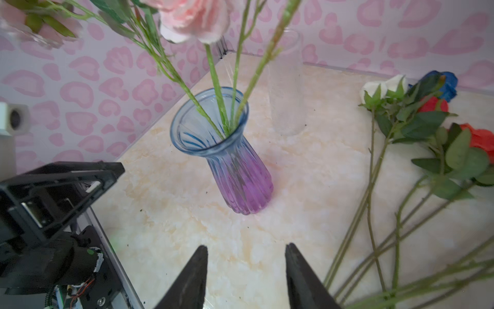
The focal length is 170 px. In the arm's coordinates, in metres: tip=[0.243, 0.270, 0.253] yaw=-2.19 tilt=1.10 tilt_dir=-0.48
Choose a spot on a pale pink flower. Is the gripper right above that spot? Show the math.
Pale pink flower: at (182, 14)
Spot straight below the gripper: (283, 274)
Error right in the picture ~ -0.025 m
Error up in the picture ~ 0.133 m
Picture right, in the arm's axes = (cos(yaw), sin(yaw)) = (cos(-2.19), sin(-2.19)) = (-0.580, -0.814)
Picture up, in the arm's axes = (-sin(yaw), cos(yaw)) = (0.814, -0.580)
Move = error right * picture right + error up * picture up = -0.025 * (-0.580, -0.814) + 0.133 * (0.814, -0.580) = (0.123, -0.057) m
Goal = tip + move = (0.243, 0.270) + (0.123, -0.057) = (0.366, 0.213) m
Distance to move = sqrt(0.123**2 + (-0.057)**2) = 0.136 m
Lined up (within 0.02 m)? 0.136 >= 0.02, so no
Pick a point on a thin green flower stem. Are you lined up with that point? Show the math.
Thin green flower stem: at (223, 115)
Spot straight below the gripper: (283, 274)
Error right in the picture ~ -0.038 m
Error up in the picture ~ 0.156 m
Picture right, in the arm's axes = (cos(yaw), sin(yaw)) = (cos(-2.19), sin(-2.19)) = (-0.580, -0.814)
Picture up, in the arm's axes = (-sin(yaw), cos(yaw)) = (0.814, -0.580)
Move = error right * picture right + error up * picture up = -0.038 * (-0.580, -0.814) + 0.156 * (0.814, -0.580) = (0.149, -0.060) m
Goal = tip + move = (0.243, 0.270) + (0.149, -0.060) = (0.392, 0.210) m
Distance to move = sqrt(0.149**2 + (-0.060)**2) = 0.161 m
Lined up (within 0.02 m)? 0.161 >= 0.02, so no
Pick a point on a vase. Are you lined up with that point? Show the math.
Vase: at (242, 176)
Spot straight below the gripper: (283, 274)
Error right in the picture ~ -0.035 m
Error up in the picture ~ 0.113 m
Picture right, in the arm's axes = (cos(yaw), sin(yaw)) = (cos(-2.19), sin(-2.19)) = (-0.580, -0.814)
Picture up, in the arm's axes = (-sin(yaw), cos(yaw)) = (0.814, -0.580)
Move = error right * picture right + error up * picture up = -0.035 * (-0.580, -0.814) + 0.113 * (0.814, -0.580) = (0.112, -0.037) m
Goal = tip + move = (0.243, 0.270) + (0.112, -0.037) = (0.355, 0.233) m
Distance to move = sqrt(0.112**2 + (-0.037)**2) = 0.118 m
Lined up (within 0.02 m)? 0.118 >= 0.02, so no
